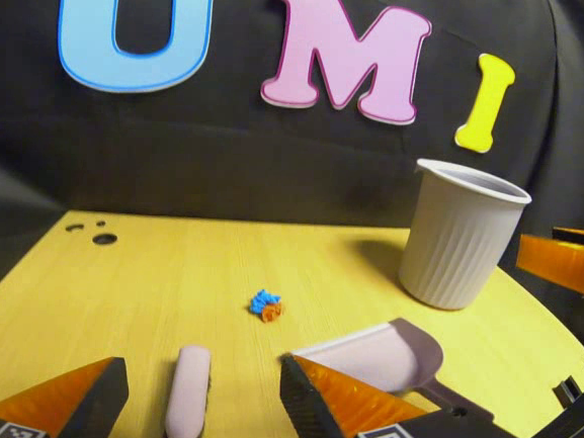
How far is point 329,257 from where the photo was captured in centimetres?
68.9

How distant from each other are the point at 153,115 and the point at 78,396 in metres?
0.574

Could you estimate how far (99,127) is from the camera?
519mm

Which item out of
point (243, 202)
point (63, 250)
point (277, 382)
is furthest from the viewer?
point (243, 202)

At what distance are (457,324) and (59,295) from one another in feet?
2.226

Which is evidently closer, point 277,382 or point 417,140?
point 277,382

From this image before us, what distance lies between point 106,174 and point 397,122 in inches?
25.27

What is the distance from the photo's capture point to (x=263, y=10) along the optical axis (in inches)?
18.78

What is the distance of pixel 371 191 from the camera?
769 mm

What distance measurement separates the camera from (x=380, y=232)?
87.3 cm

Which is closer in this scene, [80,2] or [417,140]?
[80,2]

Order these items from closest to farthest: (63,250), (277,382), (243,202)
1. (277,382)
2. (63,250)
3. (243,202)

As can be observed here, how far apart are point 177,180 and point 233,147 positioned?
14.1 cm

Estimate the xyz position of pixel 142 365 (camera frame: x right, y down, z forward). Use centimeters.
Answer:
(-16.8, 20.6, 32.3)

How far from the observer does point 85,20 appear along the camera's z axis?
0.384 meters

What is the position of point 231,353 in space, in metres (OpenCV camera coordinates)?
(-0.070, 0.200, 0.385)

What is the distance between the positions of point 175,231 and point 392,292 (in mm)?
480

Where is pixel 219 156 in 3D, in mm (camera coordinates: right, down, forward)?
(-142, -143, 624)

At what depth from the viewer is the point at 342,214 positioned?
31.41 inches

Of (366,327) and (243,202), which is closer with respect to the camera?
(366,327)

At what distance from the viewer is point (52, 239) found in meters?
0.532

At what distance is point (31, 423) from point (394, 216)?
849 millimetres

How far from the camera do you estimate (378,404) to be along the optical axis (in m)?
0.105
